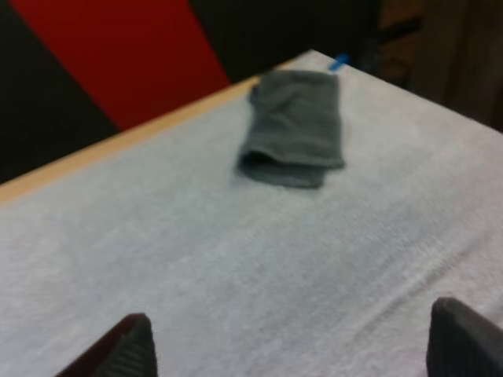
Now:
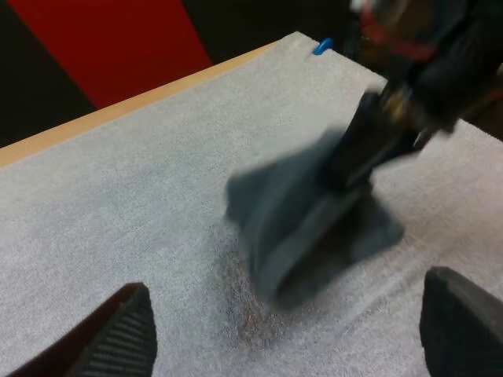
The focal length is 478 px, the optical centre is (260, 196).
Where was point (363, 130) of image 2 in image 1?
moved
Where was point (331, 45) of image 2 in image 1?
[347, 61]
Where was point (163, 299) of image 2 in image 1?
[185, 305]
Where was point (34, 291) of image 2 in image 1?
[65, 302]
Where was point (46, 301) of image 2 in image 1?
[76, 311]
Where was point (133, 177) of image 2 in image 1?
[156, 192]
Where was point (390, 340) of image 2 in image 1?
[411, 338]
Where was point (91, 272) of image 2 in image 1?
[118, 282]
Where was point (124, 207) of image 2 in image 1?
[148, 221]
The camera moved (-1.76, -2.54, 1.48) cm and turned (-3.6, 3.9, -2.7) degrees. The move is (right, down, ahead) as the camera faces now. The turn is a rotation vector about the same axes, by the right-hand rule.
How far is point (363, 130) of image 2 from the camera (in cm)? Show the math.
In image 1: it moved, so can't triangulate
Depth ≈ 32.9 cm
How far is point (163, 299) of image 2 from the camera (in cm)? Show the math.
In image 1: (185, 305)
Lens distortion: small
Without the rotation = (185, 305) rotated by (3.6, -3.9, 2.7) degrees = (148, 271)
Shift in y = 271 - 299 = -28 px
Pixels from centre = 271 - 196 = 75 px
Depth = (focal length · move down - pixels from centre · move ahead) / shift = (478 · (-2.54) - 75 · 1.48) / (-28) = (-1214.12 - 111) / (-28) = -1325.12 / (-28) = 47.3 cm
